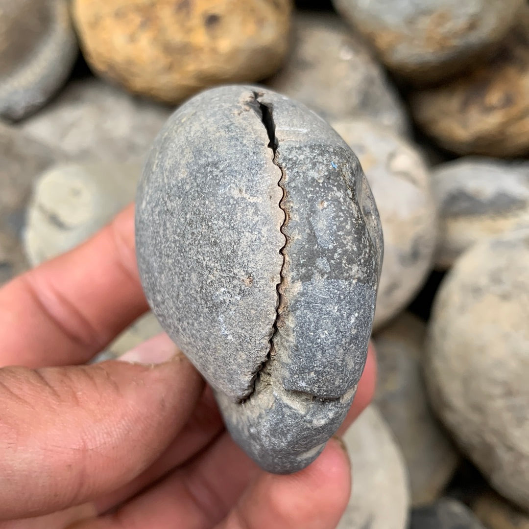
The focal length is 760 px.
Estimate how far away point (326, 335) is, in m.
0.149
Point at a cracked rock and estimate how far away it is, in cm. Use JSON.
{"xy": [263, 263], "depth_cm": 14.7}
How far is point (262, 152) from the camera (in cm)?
15.1
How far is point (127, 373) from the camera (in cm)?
18.2
